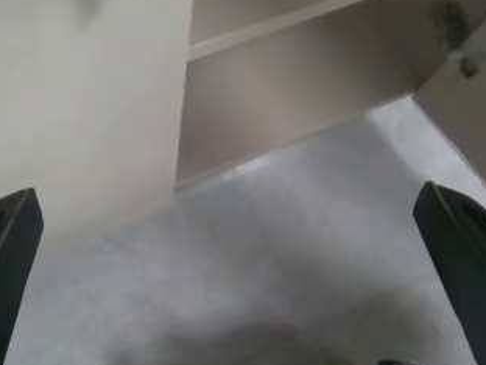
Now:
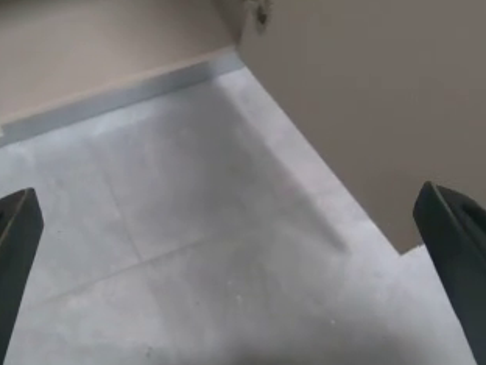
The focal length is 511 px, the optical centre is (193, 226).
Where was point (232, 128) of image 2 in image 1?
[394, 166]
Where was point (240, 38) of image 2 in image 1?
[423, 83]
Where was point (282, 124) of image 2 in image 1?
[442, 158]
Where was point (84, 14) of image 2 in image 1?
[259, 60]
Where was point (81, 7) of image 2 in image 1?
[255, 51]
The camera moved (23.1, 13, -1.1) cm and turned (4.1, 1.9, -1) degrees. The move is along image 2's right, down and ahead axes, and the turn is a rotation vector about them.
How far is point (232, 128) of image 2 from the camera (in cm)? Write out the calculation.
Match in image 1: (394, 166)
Lens distortion: small
Without the rotation = (394, 166) rotated by (-4.1, -1.9, 1) degrees = (374, 207)
Parallax in x = 374 - 232 = 142 px
Pixels from centre = 374 - 193 = 181 px
Depth = (focal length * move right - pixels from centre * move ahead) / parallax = (511 * 23.1 - 181 * (-1.1)) / 142 = (11804.1 - (-199.1)) / 142 = 12003.2 / 142 = 84.5 cm
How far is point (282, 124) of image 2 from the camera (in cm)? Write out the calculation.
Match in image 1: (442, 158)
Lens distortion: small
Without the rotation = (442, 158) rotated by (-4.1, -1.9, 1) degrees = (421, 200)
Parallax in x = 421 - 282 = 139 px
Pixels from centre = 421 - 193 = 228 px
Depth = (focal length * move right - pixels from centre * move ahead) / parallax = (511 * 23.1 - 228 * (-1.1)) / 139 = (11804.1 - (-250.8)) / 139 = 12054.9 / 139 = 86.7 cm
